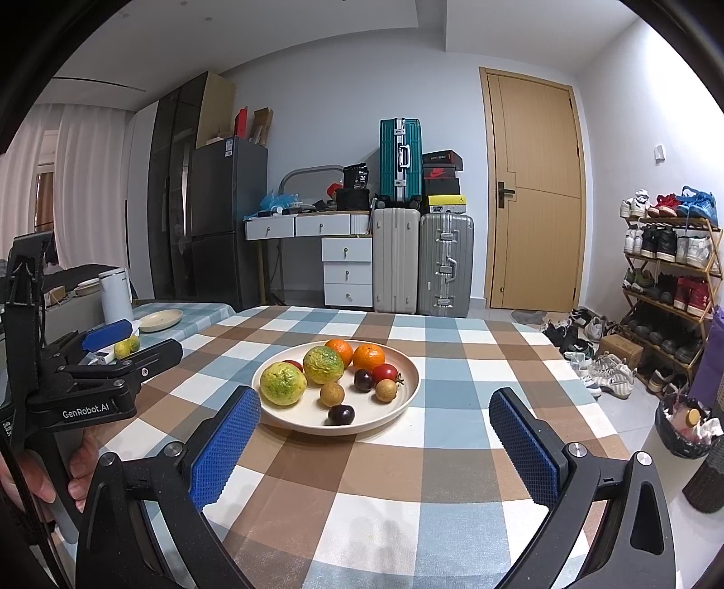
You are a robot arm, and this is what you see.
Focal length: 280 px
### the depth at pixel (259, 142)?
~2.030 metres.

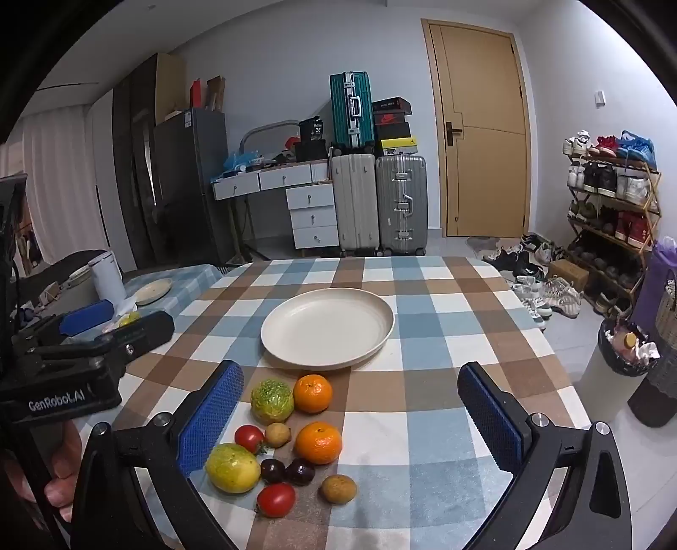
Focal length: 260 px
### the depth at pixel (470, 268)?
~0.564 metres.

